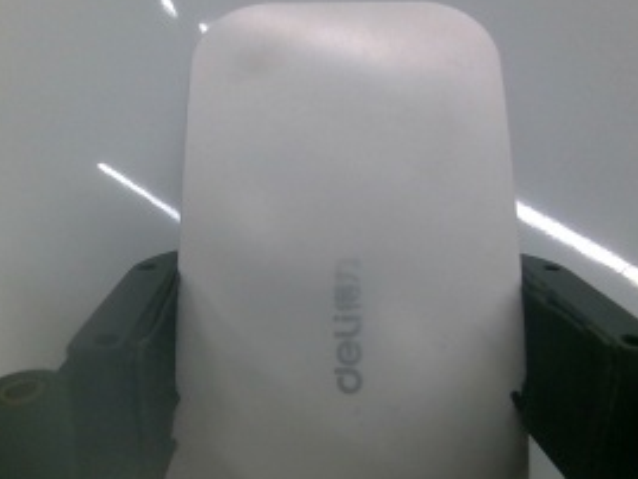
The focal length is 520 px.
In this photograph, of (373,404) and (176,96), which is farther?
(176,96)

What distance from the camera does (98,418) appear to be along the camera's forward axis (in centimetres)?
6.8

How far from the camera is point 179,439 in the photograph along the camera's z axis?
0.280 feet

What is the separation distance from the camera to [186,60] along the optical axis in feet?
0.447

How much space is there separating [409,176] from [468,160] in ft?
0.038

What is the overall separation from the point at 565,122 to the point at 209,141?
0.285 feet

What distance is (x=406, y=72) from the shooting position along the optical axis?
10.0 cm

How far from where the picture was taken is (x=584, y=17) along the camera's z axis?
0.434ft

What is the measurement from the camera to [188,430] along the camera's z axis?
8.6 cm

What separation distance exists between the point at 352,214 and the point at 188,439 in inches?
1.89

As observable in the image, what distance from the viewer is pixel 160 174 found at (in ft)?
0.432

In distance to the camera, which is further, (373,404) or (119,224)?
(119,224)

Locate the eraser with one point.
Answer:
[345,280]

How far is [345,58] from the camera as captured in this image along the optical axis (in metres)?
0.102

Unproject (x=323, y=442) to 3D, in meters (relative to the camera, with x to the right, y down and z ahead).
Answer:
(0.001, 0.034, 0.084)

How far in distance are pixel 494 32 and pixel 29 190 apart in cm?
12.8

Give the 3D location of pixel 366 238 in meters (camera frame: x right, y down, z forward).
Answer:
(0.008, 0.000, 0.092)

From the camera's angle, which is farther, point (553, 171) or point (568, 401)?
point (553, 171)
